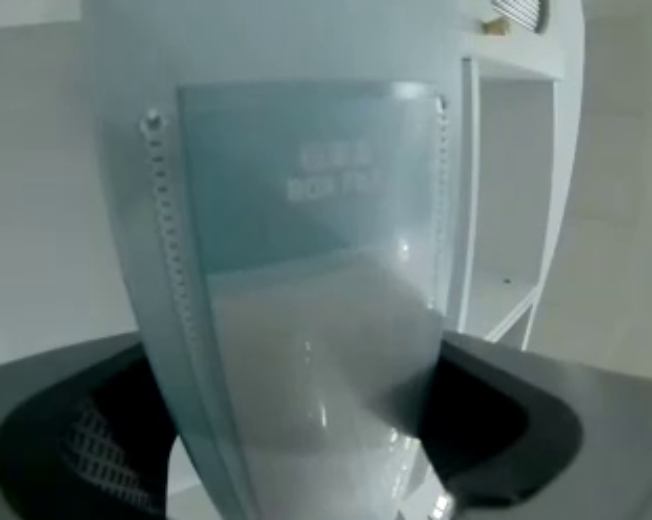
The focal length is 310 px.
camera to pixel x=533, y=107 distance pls 46.8 cm
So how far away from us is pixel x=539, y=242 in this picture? 55.1 cm
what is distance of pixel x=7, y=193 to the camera 24.0 cm
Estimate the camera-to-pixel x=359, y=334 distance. 8.1 cm
